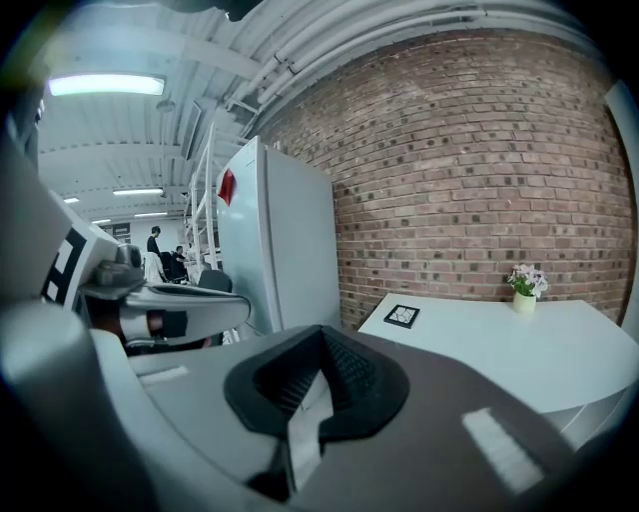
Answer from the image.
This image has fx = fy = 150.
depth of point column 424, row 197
about 26 inches

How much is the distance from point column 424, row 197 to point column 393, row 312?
about 23 inches

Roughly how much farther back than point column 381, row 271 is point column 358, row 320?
about 6 inches

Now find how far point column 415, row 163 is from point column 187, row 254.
about 154 inches

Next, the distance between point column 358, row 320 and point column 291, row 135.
about 64 inches

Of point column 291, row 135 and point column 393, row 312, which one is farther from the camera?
point column 291, row 135

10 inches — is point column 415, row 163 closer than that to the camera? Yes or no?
no

